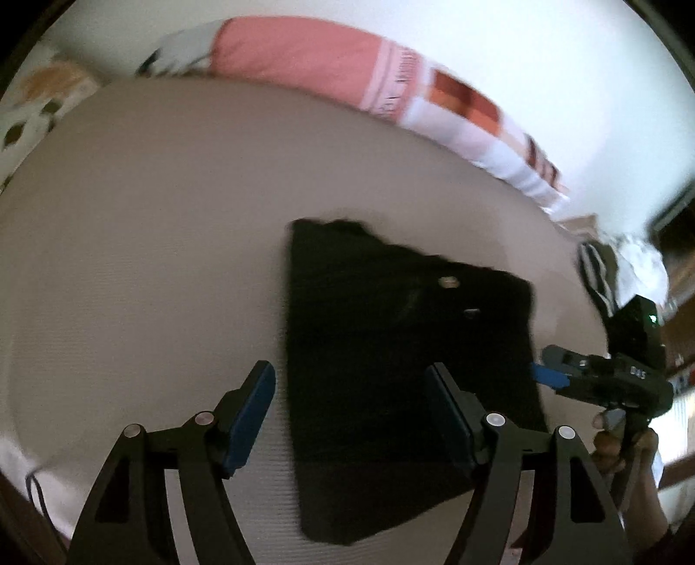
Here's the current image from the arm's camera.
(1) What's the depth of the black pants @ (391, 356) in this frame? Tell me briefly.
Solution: The camera is 17.1 cm from the black pants @ (391, 356).
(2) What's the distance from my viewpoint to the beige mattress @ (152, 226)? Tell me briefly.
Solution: 16.7 cm or so.
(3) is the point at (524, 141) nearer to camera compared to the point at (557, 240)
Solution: Yep
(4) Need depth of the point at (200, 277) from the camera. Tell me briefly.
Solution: The point at (200, 277) sits about 16.7 cm away.
